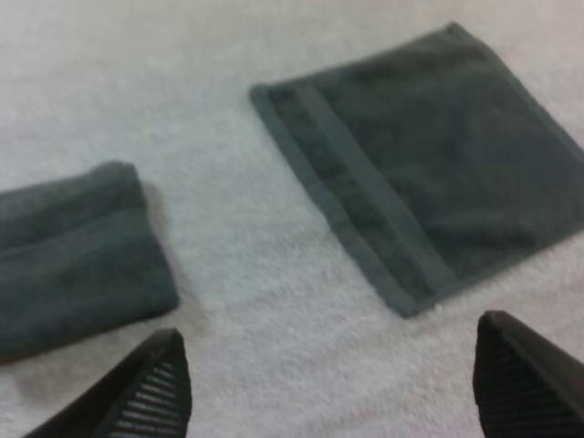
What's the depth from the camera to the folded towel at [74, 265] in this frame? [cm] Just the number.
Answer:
38.3
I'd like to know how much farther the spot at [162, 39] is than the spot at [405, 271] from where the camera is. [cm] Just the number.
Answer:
11.2
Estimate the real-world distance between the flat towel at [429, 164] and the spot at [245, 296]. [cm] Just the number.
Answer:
19.9
